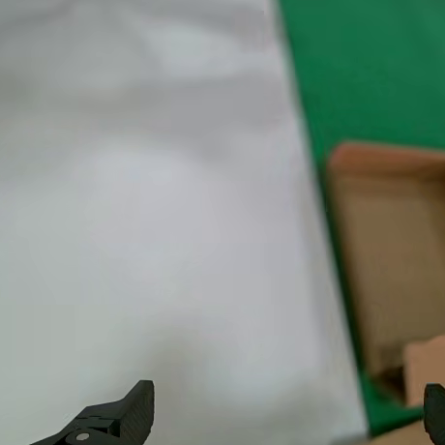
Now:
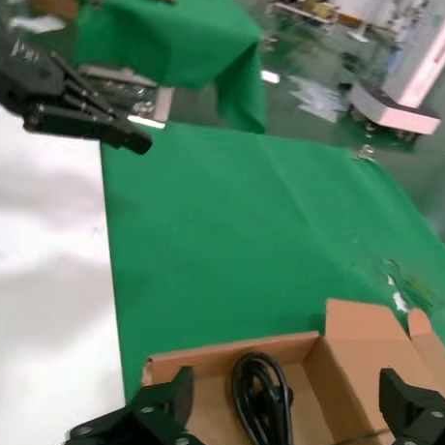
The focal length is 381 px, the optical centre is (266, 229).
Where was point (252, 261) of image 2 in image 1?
[402, 101]
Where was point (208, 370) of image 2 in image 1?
[371, 167]
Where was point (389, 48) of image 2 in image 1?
out of view
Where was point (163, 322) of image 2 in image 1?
[333, 132]
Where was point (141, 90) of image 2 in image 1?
out of view
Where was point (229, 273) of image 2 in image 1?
[382, 106]
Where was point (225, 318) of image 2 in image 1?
[379, 139]
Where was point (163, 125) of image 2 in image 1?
out of view
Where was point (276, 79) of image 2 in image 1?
out of view
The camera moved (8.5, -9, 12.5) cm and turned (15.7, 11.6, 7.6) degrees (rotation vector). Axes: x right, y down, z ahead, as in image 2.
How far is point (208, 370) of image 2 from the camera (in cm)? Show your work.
In image 1: (371, 167)
Lens distortion: small
With the camera's turn undone = (371, 167) rotated by (-15.7, -11.6, -7.6) degrees = (289, 265)
Shift in y = 265 - 370 = -105 px
Pixels from centre = 265 - 229 = 36 px
Depth = (focal length * move down - pixels from centre * move ahead) / shift = (381 * (-9) - 36 * 12.5) / (-105) = (-3429 - 450) / (-105) = -3879 / (-105) = 36.9 cm
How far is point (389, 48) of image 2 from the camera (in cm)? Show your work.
In image 1: out of view, so can't triangulate
Depth: about 505.0 cm
